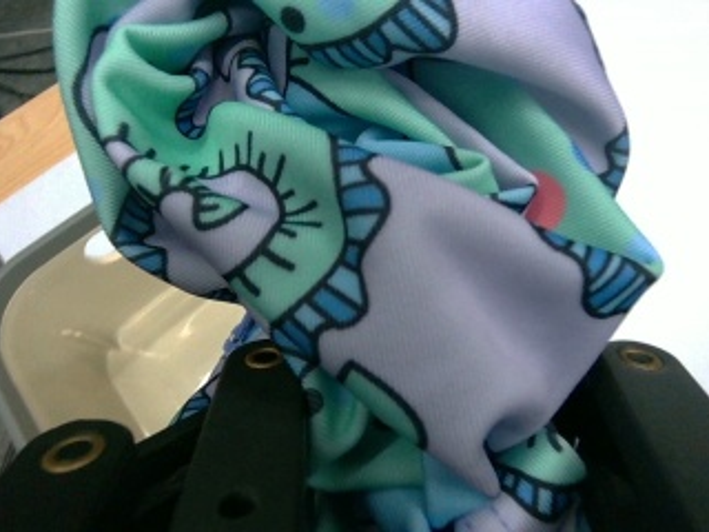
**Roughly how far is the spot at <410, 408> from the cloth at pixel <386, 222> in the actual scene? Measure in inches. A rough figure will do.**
1 inch

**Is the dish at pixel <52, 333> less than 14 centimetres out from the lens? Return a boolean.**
false

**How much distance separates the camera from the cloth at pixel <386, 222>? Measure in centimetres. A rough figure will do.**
6 centimetres

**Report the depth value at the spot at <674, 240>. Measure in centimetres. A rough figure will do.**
29 centimetres

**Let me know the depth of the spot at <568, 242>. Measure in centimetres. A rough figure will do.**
6 centimetres

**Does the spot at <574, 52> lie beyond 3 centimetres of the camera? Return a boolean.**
true

